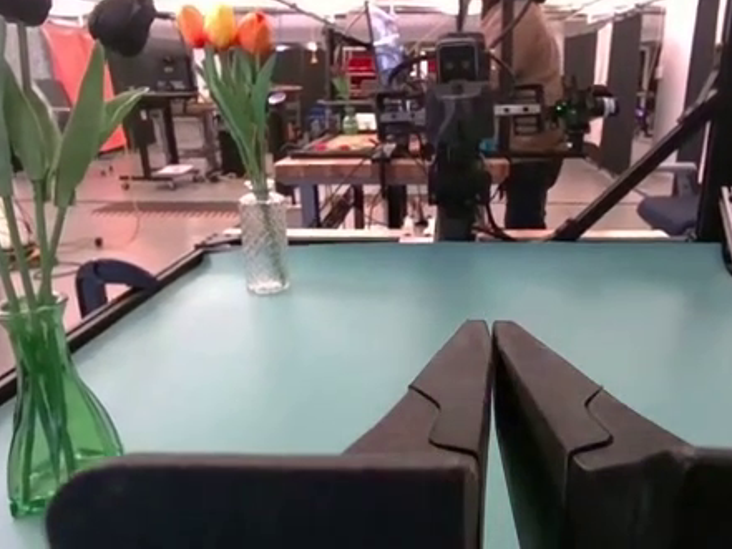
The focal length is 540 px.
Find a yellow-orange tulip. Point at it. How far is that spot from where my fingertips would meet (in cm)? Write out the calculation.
Where the fingertips would meet: pixel (494, 348), depth ≈ 11.0 cm
Yellow-orange tulip: pixel (221, 17), depth ≈ 54.0 cm
Ahead = object depth - fingertip depth = 54.0 - 11.0 = 43.0 cm
Right of the fingertips ≈ -23.6 cm
Down from the fingertips ≈ -26.0 cm
Total distance = √(ahead² + right² + down²) = √(43.0² + (-23.6)² + (-26.0)²) = 55.5 cm
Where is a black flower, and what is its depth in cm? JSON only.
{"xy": [122, 17], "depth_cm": 34.3}
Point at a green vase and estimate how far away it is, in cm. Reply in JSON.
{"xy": [67, 438], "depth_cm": 31.8}
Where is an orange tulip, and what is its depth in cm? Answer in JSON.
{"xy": [188, 19], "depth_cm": 56.0}
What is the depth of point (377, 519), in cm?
3.6
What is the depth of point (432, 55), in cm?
59.6
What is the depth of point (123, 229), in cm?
414.2
